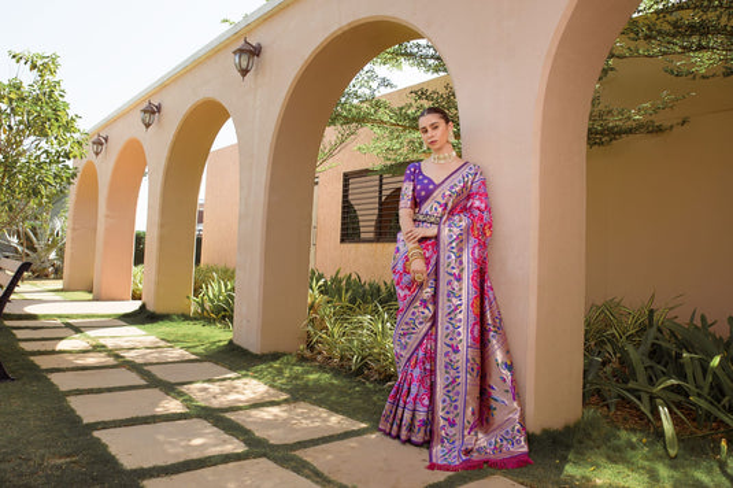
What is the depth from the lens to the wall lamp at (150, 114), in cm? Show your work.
Edges: (160, 103), (142, 125)
Physical size across the line of sight ≈ 36.5 cm
Apparent size = √((160 − 142)² + (125 − 103)²) = 28 px
Focal length ≈ 490 px
Depth = focal length × physical size ÷ apparent size = 490 × 36.5 ÷ 28 = 638.8 cm
